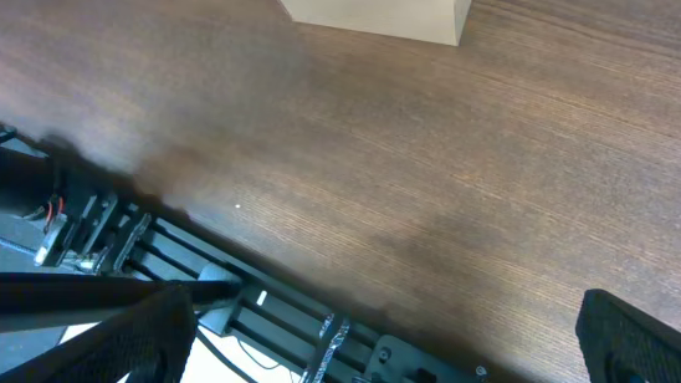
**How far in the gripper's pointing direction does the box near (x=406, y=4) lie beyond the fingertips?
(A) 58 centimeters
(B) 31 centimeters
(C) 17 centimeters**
(B)

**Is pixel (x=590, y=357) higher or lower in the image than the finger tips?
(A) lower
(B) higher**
(A)

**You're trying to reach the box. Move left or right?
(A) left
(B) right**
(B)

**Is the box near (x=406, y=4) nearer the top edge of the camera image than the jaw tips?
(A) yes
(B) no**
(A)

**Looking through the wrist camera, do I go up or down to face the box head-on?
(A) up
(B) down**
(A)

